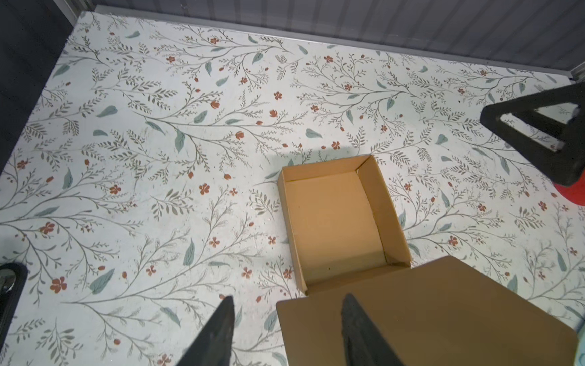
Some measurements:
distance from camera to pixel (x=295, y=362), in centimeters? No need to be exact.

18 cm.

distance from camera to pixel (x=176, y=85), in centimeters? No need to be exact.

40 cm.

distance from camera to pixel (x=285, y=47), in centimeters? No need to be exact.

47 cm.

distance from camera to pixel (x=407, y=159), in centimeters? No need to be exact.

42 cm.

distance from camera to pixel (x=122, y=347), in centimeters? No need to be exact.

27 cm.

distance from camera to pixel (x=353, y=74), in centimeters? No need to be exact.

47 cm.

